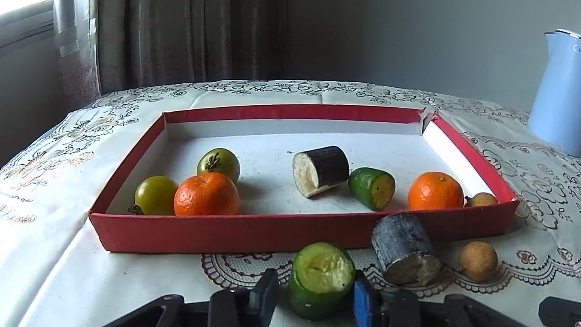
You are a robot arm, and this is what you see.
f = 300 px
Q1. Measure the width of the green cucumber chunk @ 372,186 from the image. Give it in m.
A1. Approximately 0.036 m

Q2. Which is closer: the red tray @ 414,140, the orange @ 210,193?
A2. The orange

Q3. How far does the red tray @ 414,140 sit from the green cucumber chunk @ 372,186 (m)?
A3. Approximately 0.162 m

